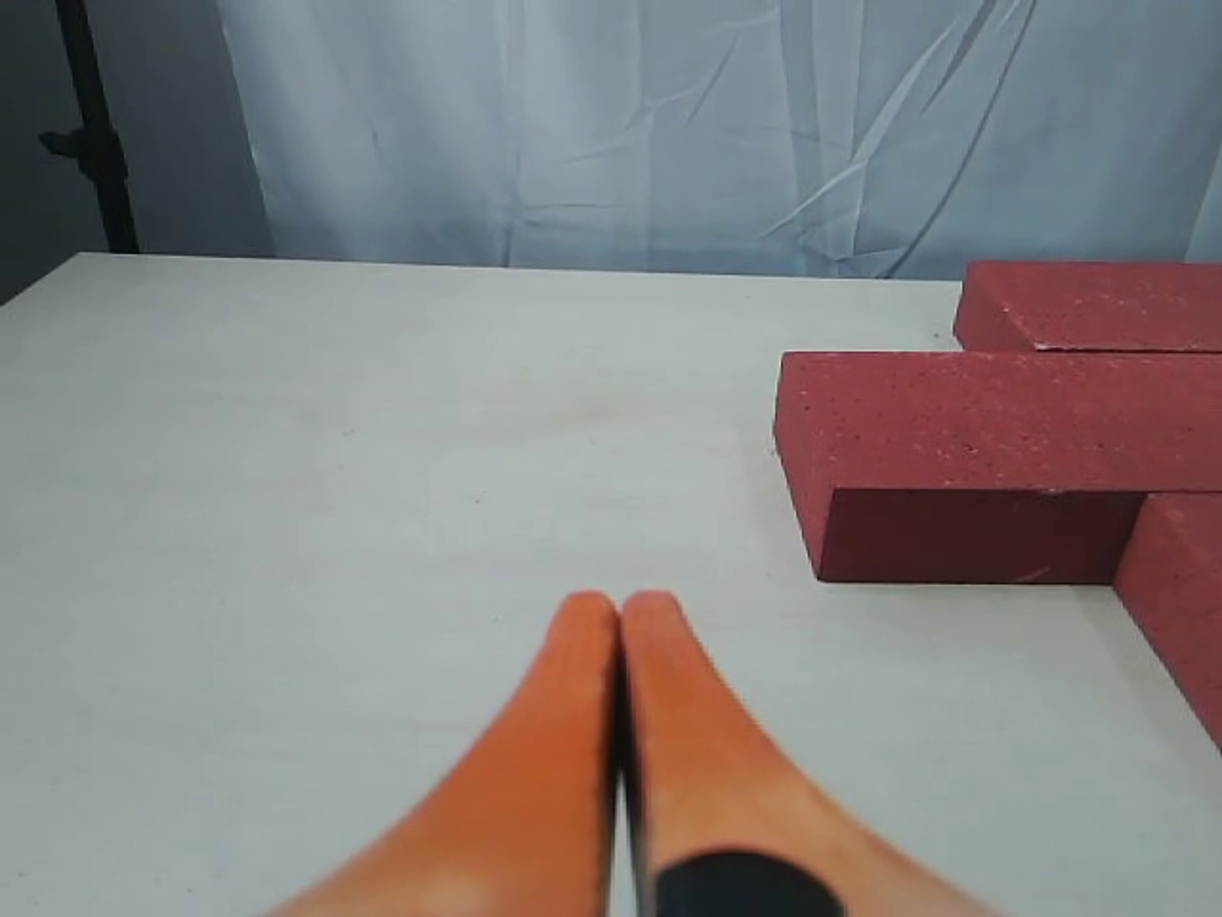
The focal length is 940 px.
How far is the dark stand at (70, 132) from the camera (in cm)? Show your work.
Actual span ≈ 5.6 cm
Edges: (41, 140), (111, 122)
Span in the image = √((111 - 41)² + (140 - 122)²) = 72 px
Depth = focal length × actual span / span in the image = 940 × 5.6 / 72 = 73.1 cm
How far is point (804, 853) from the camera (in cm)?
6.5
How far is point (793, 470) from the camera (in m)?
0.45
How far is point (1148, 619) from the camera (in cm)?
37.7
